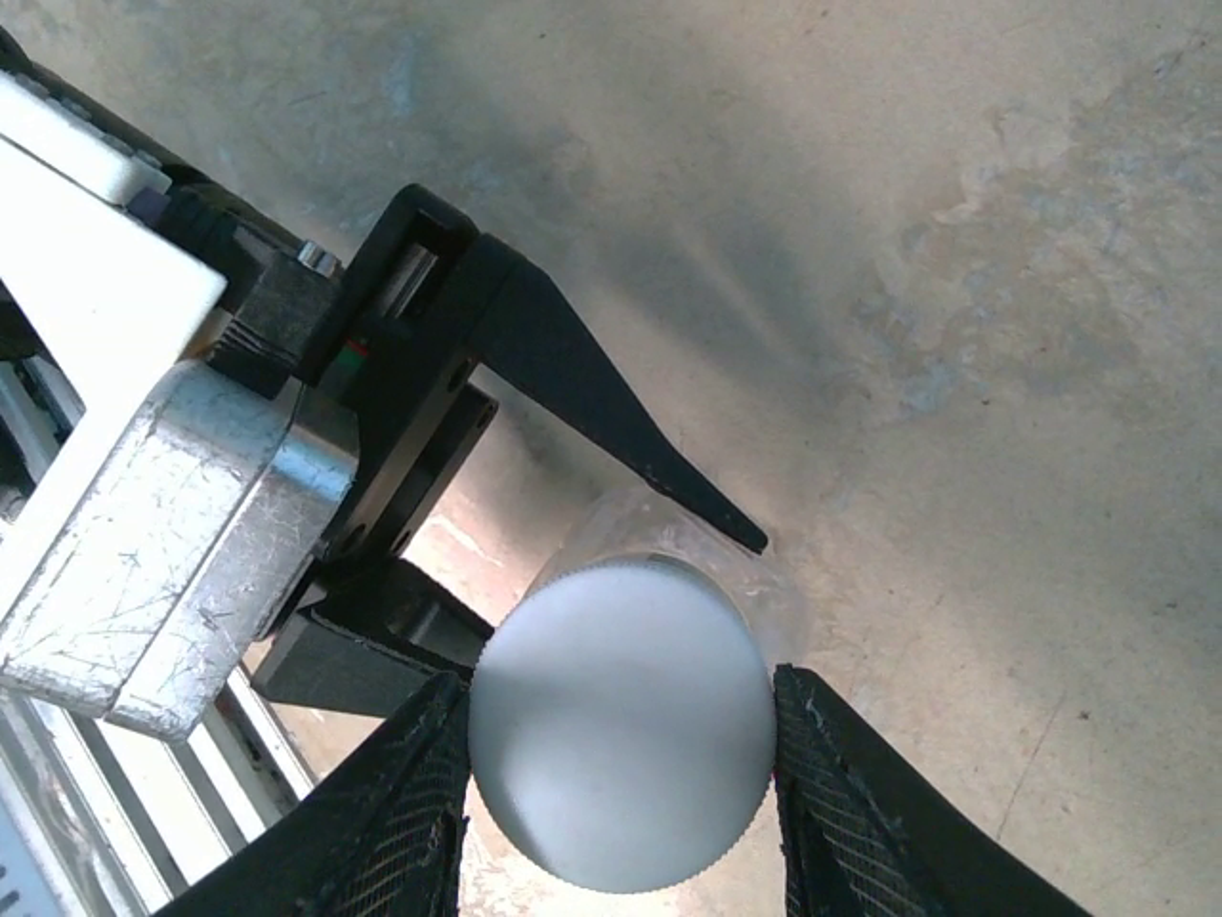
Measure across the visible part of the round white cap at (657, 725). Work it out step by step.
Actual size ≈ 3.7 cm
Opposite edges: (470, 725), (774, 725)
Size in the image = 774 − 470 = 304 px
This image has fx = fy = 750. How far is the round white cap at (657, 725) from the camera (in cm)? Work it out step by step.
Distance = focal length × actual size ÷ size in the image = 750 × 3.7 ÷ 304 = 9.1 cm
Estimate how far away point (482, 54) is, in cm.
28.1
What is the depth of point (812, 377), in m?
0.25
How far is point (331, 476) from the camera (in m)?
0.09
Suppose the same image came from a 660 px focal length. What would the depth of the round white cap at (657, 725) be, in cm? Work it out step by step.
Distance = focal length × actual size ÷ size in the image = 660 × 3.7 ÷ 304 = 8.0 cm
